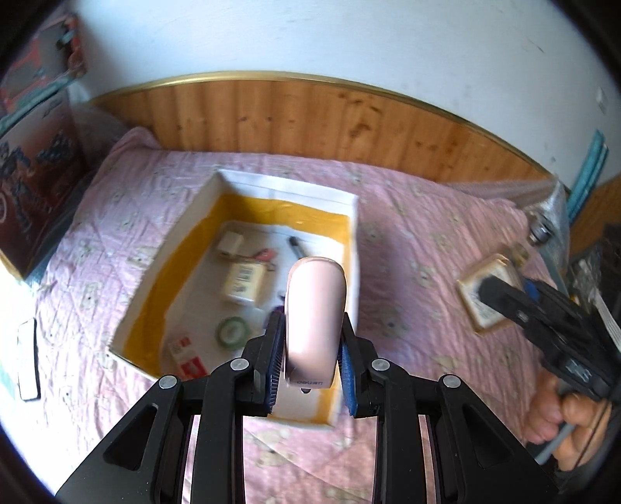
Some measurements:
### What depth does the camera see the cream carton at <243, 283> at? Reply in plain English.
Roughly 334 mm.

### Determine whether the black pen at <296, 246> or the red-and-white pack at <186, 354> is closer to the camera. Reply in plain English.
I'd say the red-and-white pack.

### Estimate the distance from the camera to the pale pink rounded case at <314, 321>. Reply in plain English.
91 mm or so.

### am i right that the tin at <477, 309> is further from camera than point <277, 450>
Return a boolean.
False

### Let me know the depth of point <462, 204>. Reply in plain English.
It's roughly 596 mm from the lens.

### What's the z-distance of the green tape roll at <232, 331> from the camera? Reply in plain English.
Estimated at 311 mm.

